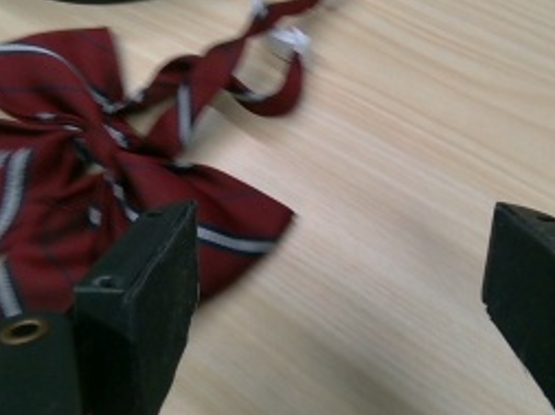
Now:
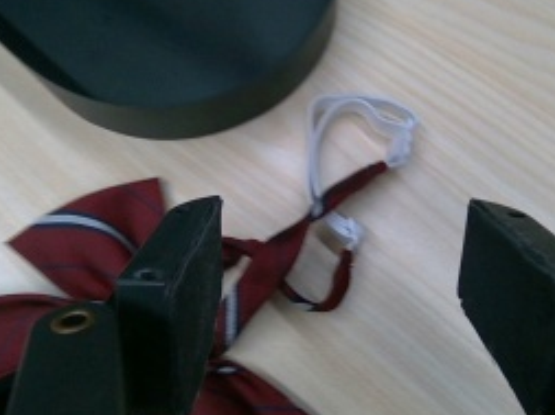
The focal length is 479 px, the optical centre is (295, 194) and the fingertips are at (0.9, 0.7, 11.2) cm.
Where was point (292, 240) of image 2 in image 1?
[235, 49]
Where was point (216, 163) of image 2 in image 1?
[164, 17]
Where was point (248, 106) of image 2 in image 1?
out of view
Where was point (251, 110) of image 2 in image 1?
out of view
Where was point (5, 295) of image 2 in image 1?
out of view
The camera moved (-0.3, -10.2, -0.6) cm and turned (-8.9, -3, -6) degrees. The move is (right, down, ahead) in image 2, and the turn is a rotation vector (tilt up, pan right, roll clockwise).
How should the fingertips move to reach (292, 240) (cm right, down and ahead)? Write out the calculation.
Same point in image 1: (235, 49)
Lens distortion: small
Corrected for the turn = (235, 49) rotated by (8.9, 3, 6) degrees = (278, -41)
Disparity in y = -41 - 240 = -281 px
Pixels from centre = -41 - 194 = -235 px
Depth = (focal length × move down - pixels from centre × move ahead) / disparity = (479 × (-10.2) - (-235) × (-0.6)) / (-281) = (-4885.8 - 141) / (-281) = -5026.8 / (-281) = 17.9 cm
Right of the camera = (x - centre x) × depth / focal length = (292 - 295) × 17.9 / 479 = -0.1 cm
Down from the camera = (y - centre y) × depth / focal length = (240 - 194) × 17.9 / 479 = 1.7 cm
From the fingertips = (right, down, depth) - fingertips = (-0.1, 1.7, 17.9) - (0.9, 0.7, 11.2) = (-1.0, 1.0, 6.7) cm
Between the fingers? no
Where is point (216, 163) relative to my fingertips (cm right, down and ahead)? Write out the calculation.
Same point in image 1: (164, 17)
Lens distortion: small
Corrected for the turn = (164, 17) rotated by (8.9, 3, 6) degrees = (206, -83)
Disparity in y = -83 - 163 = -246 px
Pixels from centre = -83 - 194 = -277 px
Depth = (focal length × move down - pixels from centre × move ahead) / disparity = (479 × (-10.2) - (-277) × (-0.6)) / (-246) = (-4885.8 - 166.2) / (-246) = -5052 / (-246) = 20.5 cm
Right of the camera = (x - centre x) × depth / focal length = (216 - 295) × 20.5 / 479 = -3.4 cm
Down from the camera = (y - centre y) × depth / focal length = (163 - 194) × 20.5 / 479 = -1.3 cm
From the fingertips = (right, down, depth) - fingertips = (-3.4, -1.3, 20.5) - (0.9, 0.7, 11.2) = (-4.3, -2.0, 9.3) cm
Between the fingers? no
